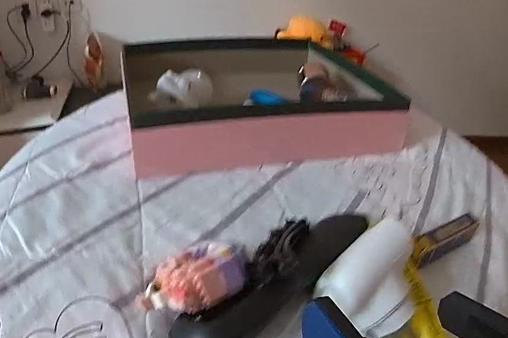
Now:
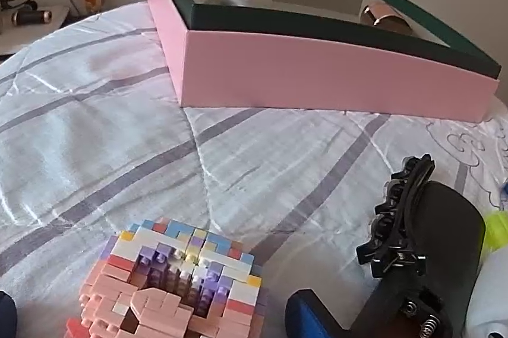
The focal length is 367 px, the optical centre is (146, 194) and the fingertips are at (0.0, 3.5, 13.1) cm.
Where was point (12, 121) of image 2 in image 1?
[27, 197]
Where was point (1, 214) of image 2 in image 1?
[23, 252]
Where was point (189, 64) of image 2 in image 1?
[138, 153]
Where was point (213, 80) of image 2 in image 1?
[157, 161]
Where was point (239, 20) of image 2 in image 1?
[170, 118]
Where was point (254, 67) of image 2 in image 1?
[182, 149]
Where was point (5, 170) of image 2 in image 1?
[23, 228]
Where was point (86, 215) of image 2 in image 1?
[71, 249]
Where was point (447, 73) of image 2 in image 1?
[358, 119]
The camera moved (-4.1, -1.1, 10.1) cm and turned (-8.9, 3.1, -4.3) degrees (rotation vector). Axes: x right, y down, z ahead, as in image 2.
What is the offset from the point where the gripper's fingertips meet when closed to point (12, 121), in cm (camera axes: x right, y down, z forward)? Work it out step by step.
Match in image 1: (27, 197)
Lens distortion: small
With the camera's turn undone = (27, 197) rotated by (8.9, -3.1, 4.3) degrees = (5, 129)
Shift in y = 129 - 121 = 8 px, too small to triangulate
Depth ~ 17.9 cm
Right of the camera ~ -7.0 cm
Down from the camera ~ -3.8 cm
From the fingertips = (right, down, depth) - fingertips = (-7.0, -3.8, 17.9) - (0.0, 3.5, 13.1) = (-7.0, -7.3, 4.8) cm
Would closing now pinch that exact spot? no
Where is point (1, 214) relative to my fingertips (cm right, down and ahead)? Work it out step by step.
Match in image 1: (23, 252)
Lens distortion: too large to triangulate
Depth ~ 13.6 cm
Right of the camera ~ -5.7 cm
Down from the camera ~ 0.8 cm
From the fingertips = (right, down, depth) - fingertips = (-5.7, 0.8, 13.6) - (0.0, 3.5, 13.1) = (-5.7, -2.7, 0.5) cm
Would closing now pinch that exact spot? no
